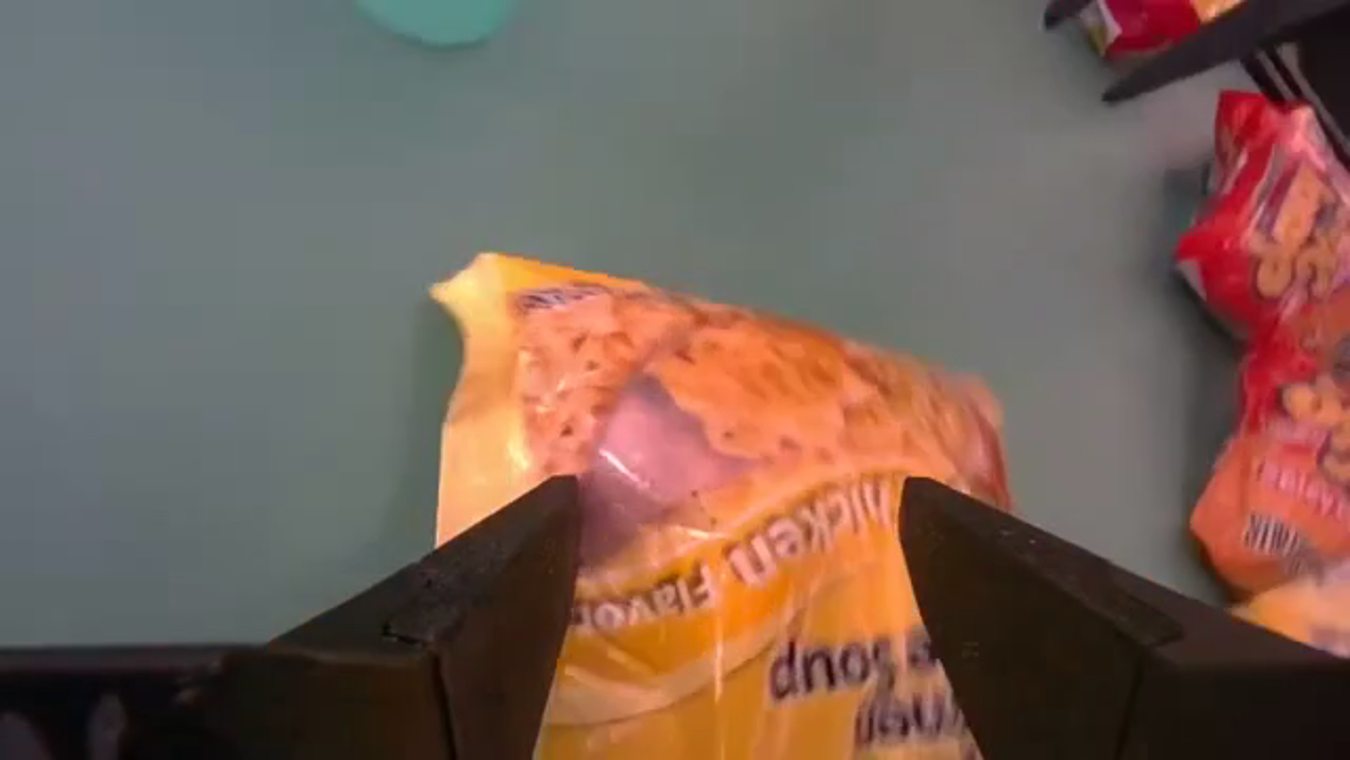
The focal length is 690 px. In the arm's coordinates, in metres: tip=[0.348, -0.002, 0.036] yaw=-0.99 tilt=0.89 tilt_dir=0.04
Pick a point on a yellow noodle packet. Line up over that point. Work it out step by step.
Yellow noodle packet: at (718, 507)
Spot straight below the gripper: (730, 510)
Offset right in the image ≈ -0.001 m
Offset up in the image ≈ 0.000 m
Image right, in the arm's axes = (cos(yaw), sin(yaw)) = (cos(-0.99), sin(-0.99)) = (0.549, -0.836)
Image up, in the arm's axes = (-sin(yaw), cos(yaw)) = (0.836, 0.549)
Move = offset right × image right + offset up × image up = -0.001 × (0.549, -0.836) + 0.000 × (0.836, 0.549) = (-0.001, 0.001) m
Goal = tip + move = (0.348, -0.002) + (-0.001, 0.001) = (0.347, -0.001) m
Distance to move = √((-0.001)² + 0.001²) = 0.001 m
Already lined up (within 0.02 m)? 0.001 < 0.02, so yes
